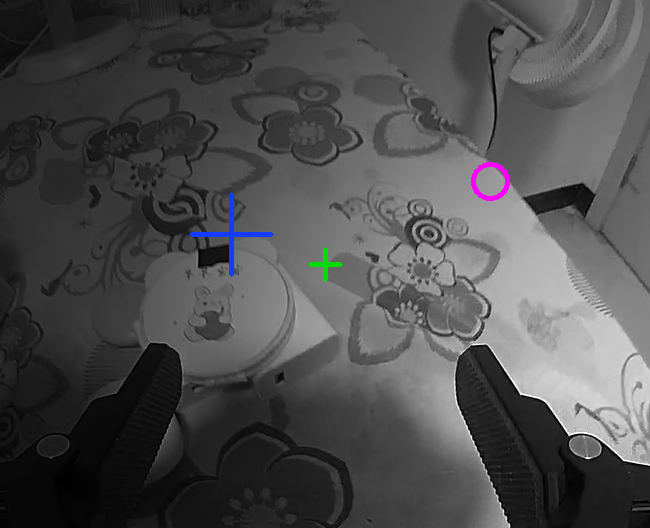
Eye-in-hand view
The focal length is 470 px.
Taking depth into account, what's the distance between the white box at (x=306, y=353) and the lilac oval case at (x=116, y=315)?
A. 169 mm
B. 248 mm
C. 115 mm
C. 115 mm
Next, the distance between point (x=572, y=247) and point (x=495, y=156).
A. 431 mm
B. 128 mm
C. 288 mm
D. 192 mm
A. 431 mm
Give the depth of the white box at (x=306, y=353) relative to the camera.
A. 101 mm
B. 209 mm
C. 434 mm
B. 209 mm
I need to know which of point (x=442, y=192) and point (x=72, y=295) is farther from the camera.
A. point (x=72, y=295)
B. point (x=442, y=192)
B. point (x=442, y=192)
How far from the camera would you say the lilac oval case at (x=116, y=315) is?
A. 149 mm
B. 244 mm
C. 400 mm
B. 244 mm
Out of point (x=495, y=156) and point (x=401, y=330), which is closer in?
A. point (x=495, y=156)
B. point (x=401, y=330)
B. point (x=401, y=330)
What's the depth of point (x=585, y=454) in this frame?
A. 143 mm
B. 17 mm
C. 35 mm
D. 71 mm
D. 71 mm
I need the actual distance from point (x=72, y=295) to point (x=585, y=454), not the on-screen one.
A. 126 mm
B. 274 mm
B. 274 mm
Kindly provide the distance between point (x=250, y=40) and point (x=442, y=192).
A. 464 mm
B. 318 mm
B. 318 mm
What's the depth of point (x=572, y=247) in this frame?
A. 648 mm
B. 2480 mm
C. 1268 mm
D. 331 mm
C. 1268 mm
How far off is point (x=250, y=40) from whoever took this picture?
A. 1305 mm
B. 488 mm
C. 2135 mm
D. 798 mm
B. 488 mm
